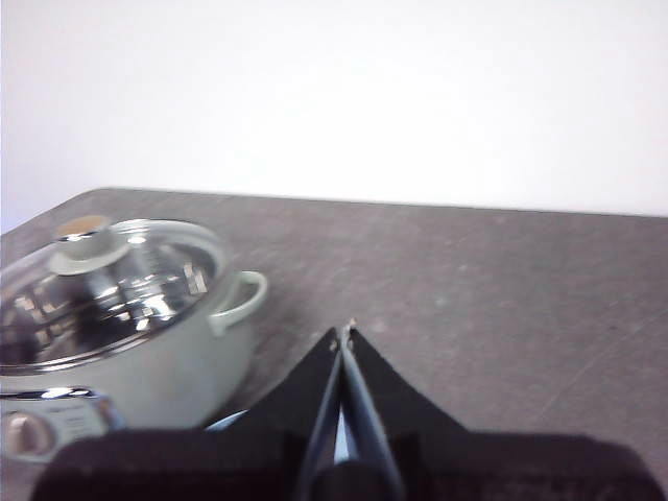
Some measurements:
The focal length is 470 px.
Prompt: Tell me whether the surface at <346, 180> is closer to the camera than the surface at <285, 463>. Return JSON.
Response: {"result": false}

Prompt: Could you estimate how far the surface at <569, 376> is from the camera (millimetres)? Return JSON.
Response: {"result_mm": 462}

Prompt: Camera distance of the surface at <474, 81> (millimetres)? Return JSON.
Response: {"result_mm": 712}

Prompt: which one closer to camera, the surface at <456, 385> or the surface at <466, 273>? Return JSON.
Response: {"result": "surface at <456, 385>"}

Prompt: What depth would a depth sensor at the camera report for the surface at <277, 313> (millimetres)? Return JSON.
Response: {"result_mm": 602}

